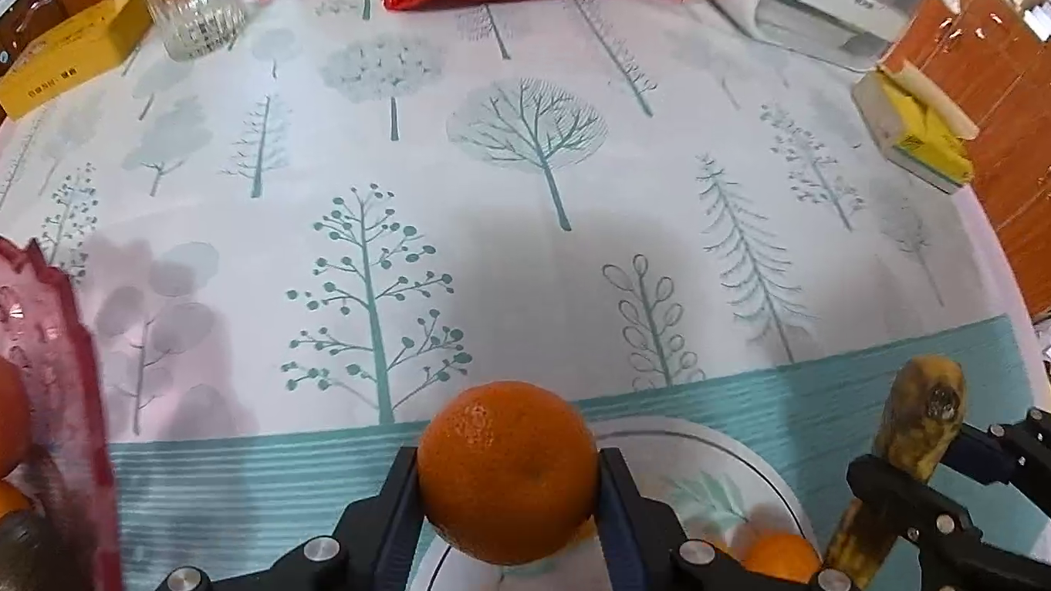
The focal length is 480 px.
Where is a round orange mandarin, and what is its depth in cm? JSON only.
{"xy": [509, 483], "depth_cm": 9.5}
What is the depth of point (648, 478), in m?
0.19
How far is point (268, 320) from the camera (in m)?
0.20
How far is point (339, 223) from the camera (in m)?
0.23
